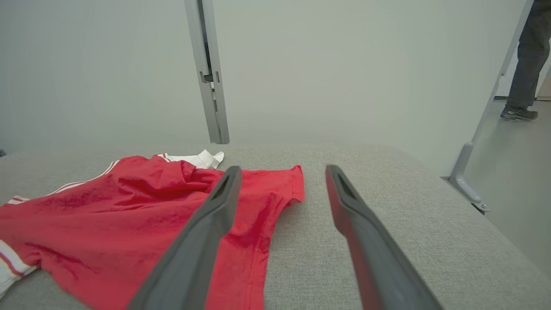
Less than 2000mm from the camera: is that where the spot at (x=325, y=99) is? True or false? True.
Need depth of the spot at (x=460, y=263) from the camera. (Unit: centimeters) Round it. Approximately 23cm.
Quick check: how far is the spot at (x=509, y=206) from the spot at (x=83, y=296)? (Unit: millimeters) Approximately 1187mm.
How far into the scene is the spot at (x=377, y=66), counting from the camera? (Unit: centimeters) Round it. Approximately 70cm.
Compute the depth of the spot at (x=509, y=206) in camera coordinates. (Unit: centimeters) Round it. Approximately 74cm.
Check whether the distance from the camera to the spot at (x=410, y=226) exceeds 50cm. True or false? False.
